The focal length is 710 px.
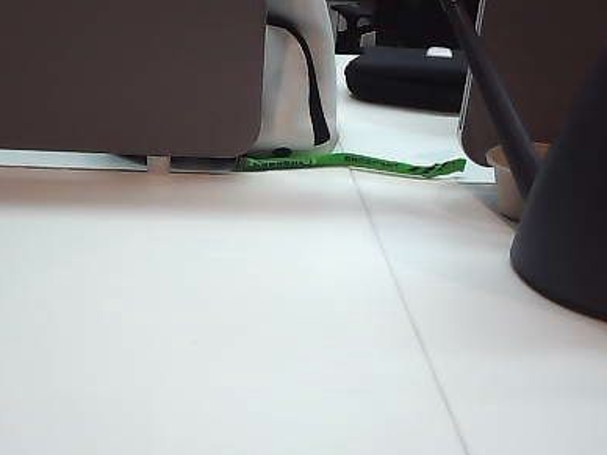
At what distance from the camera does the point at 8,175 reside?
2.225 ft

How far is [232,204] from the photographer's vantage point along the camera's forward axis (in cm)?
65.6

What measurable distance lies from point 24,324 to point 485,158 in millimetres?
474

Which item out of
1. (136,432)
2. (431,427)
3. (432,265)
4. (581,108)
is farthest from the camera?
(432,265)

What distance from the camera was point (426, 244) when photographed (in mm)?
604

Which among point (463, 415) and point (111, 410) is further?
point (463, 415)

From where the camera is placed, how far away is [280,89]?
75.2 cm

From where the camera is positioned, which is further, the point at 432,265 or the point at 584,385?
the point at 432,265

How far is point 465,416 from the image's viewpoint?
396 mm

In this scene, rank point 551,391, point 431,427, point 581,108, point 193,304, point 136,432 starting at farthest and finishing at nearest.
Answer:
point 581,108 > point 193,304 > point 551,391 > point 431,427 > point 136,432

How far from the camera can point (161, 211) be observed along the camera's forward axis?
2.060 ft

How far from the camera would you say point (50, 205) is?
2.037ft

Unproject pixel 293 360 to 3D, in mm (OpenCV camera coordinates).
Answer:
(-6, 81, 430)

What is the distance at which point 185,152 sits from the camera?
2.329 feet

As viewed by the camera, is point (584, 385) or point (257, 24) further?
point (257, 24)

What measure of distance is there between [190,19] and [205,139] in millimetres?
116

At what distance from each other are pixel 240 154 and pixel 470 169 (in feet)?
0.85

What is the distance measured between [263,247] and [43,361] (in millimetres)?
216

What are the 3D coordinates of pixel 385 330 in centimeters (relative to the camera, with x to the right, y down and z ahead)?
(5.4, 6.8, 47.3)

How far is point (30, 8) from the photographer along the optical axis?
2.097 feet

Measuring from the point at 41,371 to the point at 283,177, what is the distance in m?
0.38

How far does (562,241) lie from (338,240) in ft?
0.57

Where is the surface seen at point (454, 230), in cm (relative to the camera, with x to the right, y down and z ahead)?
(13.2, 0.3, 63.7)
